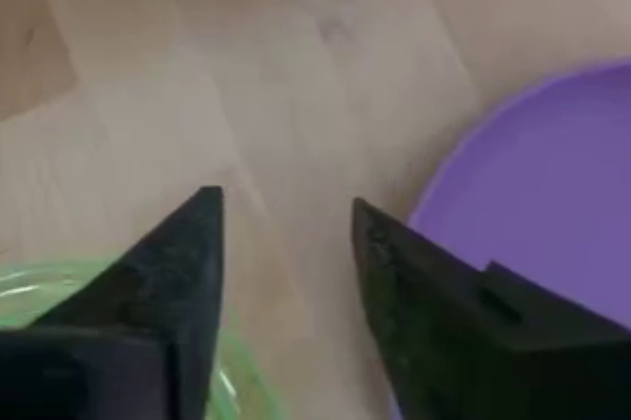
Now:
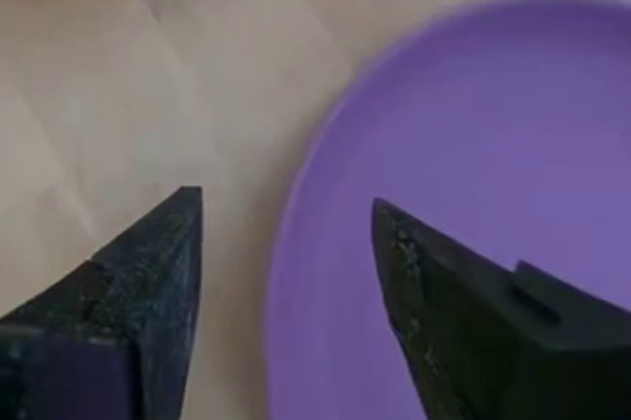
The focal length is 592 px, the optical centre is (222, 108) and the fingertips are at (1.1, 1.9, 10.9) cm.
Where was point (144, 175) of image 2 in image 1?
[301, 161]
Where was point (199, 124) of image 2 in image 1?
[349, 129]
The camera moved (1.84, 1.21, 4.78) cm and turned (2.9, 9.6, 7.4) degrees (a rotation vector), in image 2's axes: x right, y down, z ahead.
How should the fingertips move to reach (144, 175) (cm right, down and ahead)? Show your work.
Match in image 1: (301, 161)
Lens distortion: small
Corrected for the turn = (301, 161) rotated by (-2.9, -9.6, -7.4) degrees = (210, 187)
Disparity in x = 210 - 144 = 66 px
Pixels from centre = 210 - 222 = -12 px
Depth = (focal length * move right - pixels from centre * move ahead) / disparity = (592 * 1.84 - (-12) * 4.78) / 66 = (1089.28 - (-57.36)) / 66 = 1146.64 / 66 = 17.4 cm
Right of the camera = (x - centre x) * depth / focal length = (144 - 222) * 17.4 / 592 = -2.3 cm
Down from the camera = (y - centre y) * depth / focal length = (175 - 108) * 17.4 / 592 = 2.0 cm
From the fingertips = (right, down, depth) - fingertips = (-2.3, 2.0, 17.4) - (1.1, 1.9, 10.9) = (-3.4, 0.1, 6.5) cm
Would the fingertips close on that exact spot? no
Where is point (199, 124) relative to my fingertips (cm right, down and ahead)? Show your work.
Match in image 1: (349, 129)
Lens distortion: small
Corrected for the turn = (349, 129) rotated by (-2.9, -9.6, -7.4) degrees = (252, 148)
Disparity in x = 252 - 199 = 53 px
Pixels from centre = 252 - 222 = 30 px
Depth = (focal length * move right - pixels from centre * move ahead) / disparity = (592 * 1.84 - 30 * 4.78) / 53 = (1089.28 - 143.4) / 53 = 945.88 / 53 = 17.8 cm
Right of the camera = (x - centre x) * depth / focal length = (199 - 222) * 17.8 / 592 = -0.7 cm
Down from the camera = (y - centre y) * depth / focal length = (124 - 108) * 17.8 / 592 = 0.5 cm
From the fingertips = (right, down, depth) - fingertips = (-0.7, 0.5, 17.8) - (1.1, 1.9, 10.9) = (-1.8, -1.4, 6.9) cm
Would the fingertips close on that exact spot? no
